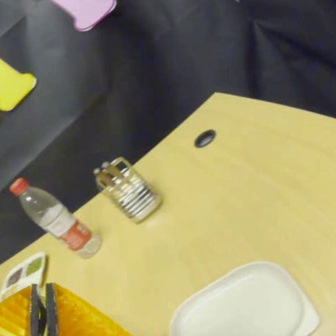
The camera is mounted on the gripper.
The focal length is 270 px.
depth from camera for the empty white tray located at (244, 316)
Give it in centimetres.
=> 25.0 cm.
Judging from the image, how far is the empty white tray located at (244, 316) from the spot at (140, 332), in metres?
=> 0.149 m.
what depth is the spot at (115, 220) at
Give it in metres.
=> 0.617 m.
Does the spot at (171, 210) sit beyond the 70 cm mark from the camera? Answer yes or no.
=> No.
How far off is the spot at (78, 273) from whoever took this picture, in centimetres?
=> 50.3 cm.
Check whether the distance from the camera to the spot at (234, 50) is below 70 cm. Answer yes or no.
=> No.
